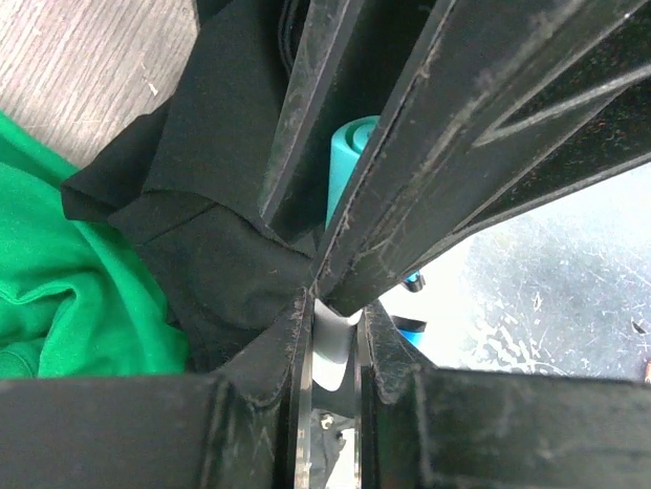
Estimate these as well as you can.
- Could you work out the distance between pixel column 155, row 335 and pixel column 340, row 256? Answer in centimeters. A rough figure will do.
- ~19 cm
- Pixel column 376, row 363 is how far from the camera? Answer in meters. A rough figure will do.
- ~0.08 m
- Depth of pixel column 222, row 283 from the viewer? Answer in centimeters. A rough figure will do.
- ~20 cm
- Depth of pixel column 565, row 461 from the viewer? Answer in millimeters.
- ~30 mm
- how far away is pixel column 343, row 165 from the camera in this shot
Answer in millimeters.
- ~71 mm
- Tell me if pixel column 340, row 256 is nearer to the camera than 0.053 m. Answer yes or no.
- No
